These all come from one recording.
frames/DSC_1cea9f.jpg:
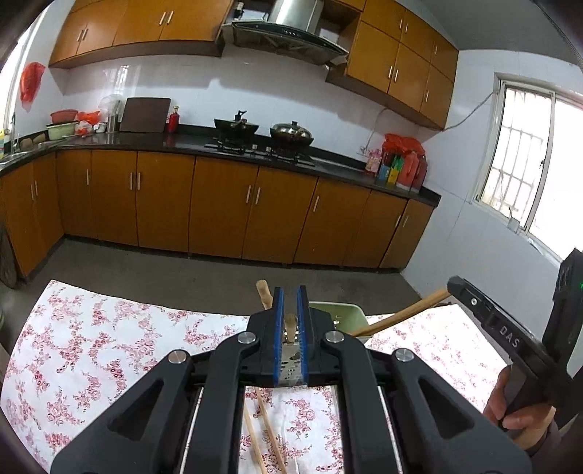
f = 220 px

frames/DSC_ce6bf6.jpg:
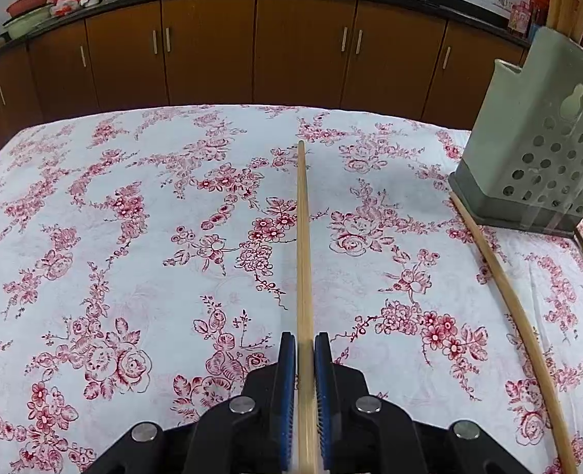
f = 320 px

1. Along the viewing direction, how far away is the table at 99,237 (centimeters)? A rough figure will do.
Roughly 16cm.
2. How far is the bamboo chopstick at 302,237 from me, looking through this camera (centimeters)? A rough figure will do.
It's about 17cm away.
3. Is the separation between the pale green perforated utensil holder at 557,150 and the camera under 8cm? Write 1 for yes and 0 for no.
0
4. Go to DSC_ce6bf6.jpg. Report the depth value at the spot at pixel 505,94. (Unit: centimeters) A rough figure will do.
It's 15cm away.
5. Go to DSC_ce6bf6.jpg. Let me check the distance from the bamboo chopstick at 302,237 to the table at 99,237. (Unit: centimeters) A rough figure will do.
Just about 12cm.
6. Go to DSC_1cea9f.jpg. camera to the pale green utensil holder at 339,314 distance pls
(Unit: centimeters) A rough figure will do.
That's 30cm.
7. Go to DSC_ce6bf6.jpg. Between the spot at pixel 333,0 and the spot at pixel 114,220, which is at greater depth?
That would be the spot at pixel 333,0.
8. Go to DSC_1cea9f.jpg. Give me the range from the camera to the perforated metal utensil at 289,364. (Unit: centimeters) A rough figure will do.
Close to 26cm.
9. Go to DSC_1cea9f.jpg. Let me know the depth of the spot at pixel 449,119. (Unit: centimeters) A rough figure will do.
Estimated at 150cm.
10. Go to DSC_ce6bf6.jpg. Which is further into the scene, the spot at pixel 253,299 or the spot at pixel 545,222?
The spot at pixel 545,222 is farther.
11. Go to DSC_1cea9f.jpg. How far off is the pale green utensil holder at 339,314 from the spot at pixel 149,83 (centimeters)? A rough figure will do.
The distance is about 204cm.
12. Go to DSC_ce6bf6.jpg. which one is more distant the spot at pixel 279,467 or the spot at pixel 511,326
It would be the spot at pixel 511,326.
